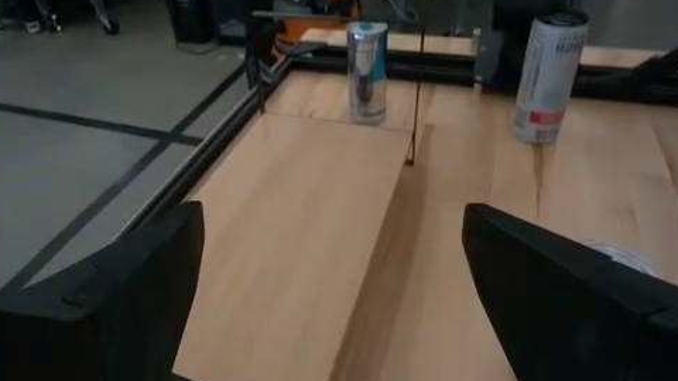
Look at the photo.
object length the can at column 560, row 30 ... 15.8 cm.
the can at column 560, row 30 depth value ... 49.5 cm.
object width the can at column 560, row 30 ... 5.5 cm.
